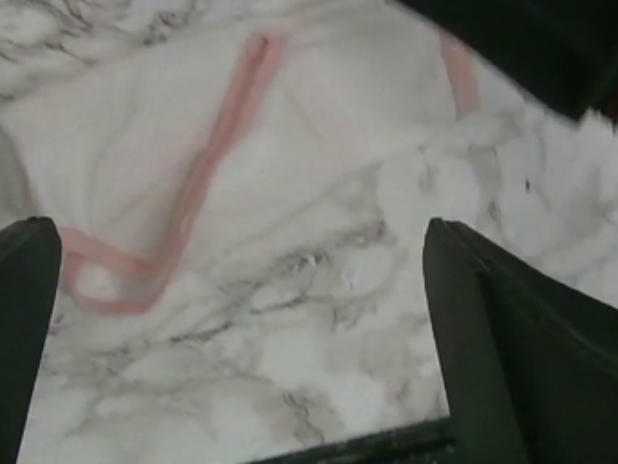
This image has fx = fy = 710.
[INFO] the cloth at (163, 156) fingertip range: 149 millimeters
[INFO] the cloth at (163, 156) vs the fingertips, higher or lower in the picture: higher
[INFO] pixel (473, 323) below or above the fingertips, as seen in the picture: below
